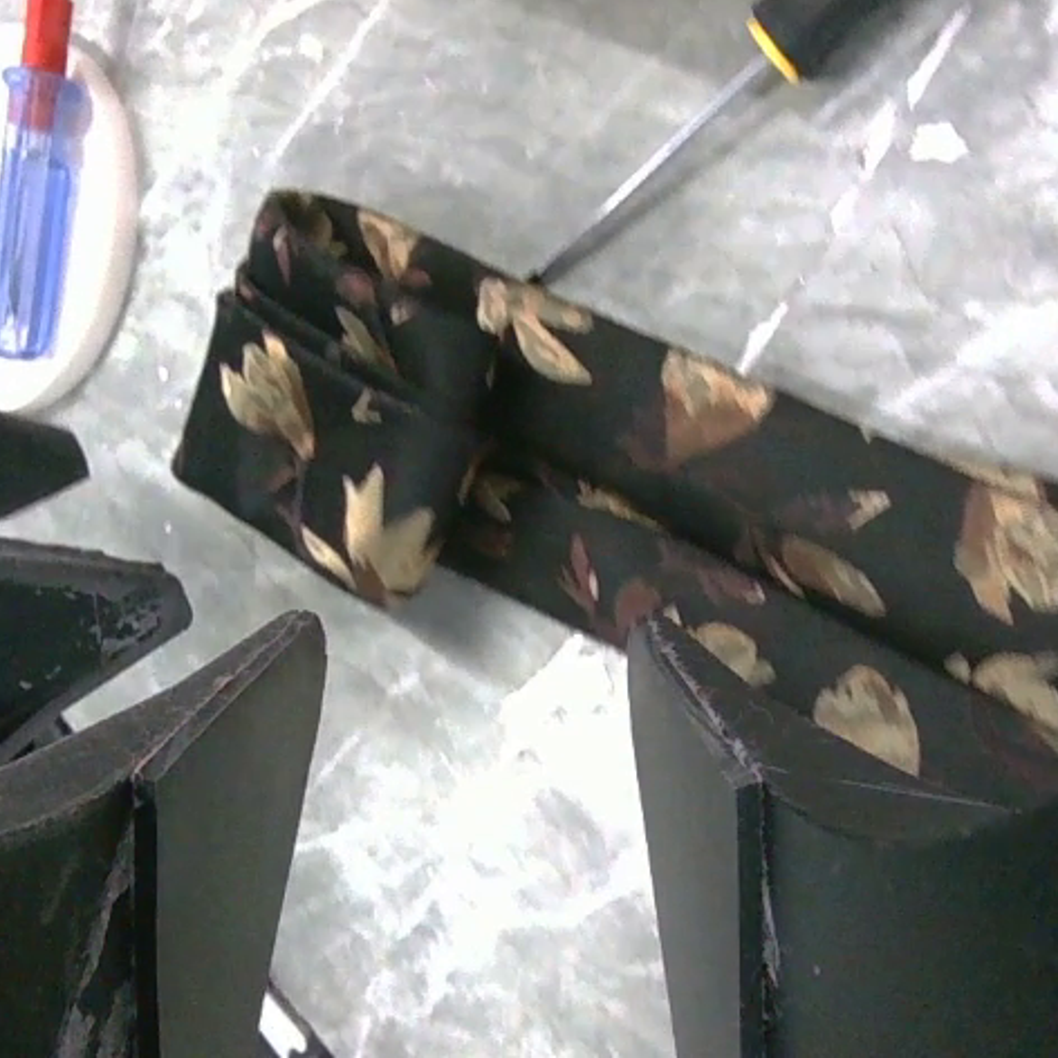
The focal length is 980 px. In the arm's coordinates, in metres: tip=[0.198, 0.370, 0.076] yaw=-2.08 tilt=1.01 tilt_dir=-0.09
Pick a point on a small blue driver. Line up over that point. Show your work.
Small blue driver: pixel (16, 209)
Going straight down, the gripper lands at: (653, 608)
Gap right in the picture ≈ -0.180 m
Gap up in the picture ≈ 0.108 m
Picture right, in the arm's axes = (cos(yaw), sin(yaw)) = (cos(-2.08), sin(-2.08)) = (-0.487, -0.873)
Picture up, in the arm's axes = (-sin(yaw), cos(yaw)) = (0.873, -0.487)
Move = gap right · picture right + gap up · picture up = -0.180 · (-0.487, -0.873) + 0.108 · (0.873, -0.487) = (0.182, 0.105) m
New position = tip + move = (0.198, 0.370) + (0.182, 0.105) = (0.380, 0.475) m
Length of the move = √(0.182² + 0.105²) = 0.210 m
Lined up before the move (within 0.02 m)? 0.210 ≥ 0.02, so no
